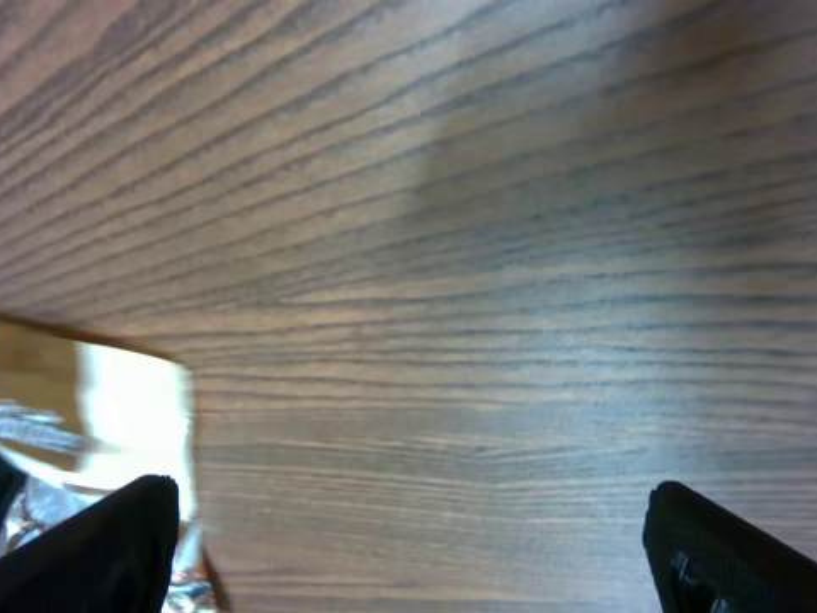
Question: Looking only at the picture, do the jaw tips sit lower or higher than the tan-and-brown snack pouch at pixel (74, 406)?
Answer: lower

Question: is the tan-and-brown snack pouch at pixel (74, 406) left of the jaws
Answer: yes

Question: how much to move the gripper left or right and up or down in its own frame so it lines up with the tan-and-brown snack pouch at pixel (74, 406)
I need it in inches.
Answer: left 7 inches, down 4 inches

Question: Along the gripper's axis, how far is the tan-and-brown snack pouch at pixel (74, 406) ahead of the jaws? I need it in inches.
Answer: 7 inches

